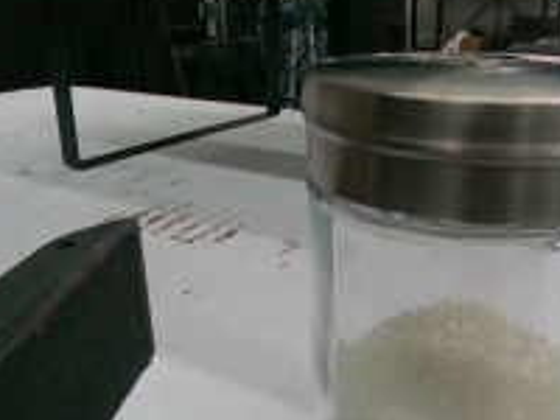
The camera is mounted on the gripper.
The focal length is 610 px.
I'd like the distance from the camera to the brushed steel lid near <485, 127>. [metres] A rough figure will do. ~0.06 m
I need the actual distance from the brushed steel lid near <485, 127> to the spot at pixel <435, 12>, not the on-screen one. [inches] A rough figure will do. ~137 in
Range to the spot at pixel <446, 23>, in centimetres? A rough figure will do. ~325 cm
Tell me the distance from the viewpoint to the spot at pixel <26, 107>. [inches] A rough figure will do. ~25 in
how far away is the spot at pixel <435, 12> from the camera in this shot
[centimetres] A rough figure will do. ~327 cm
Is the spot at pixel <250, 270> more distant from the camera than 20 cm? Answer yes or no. yes
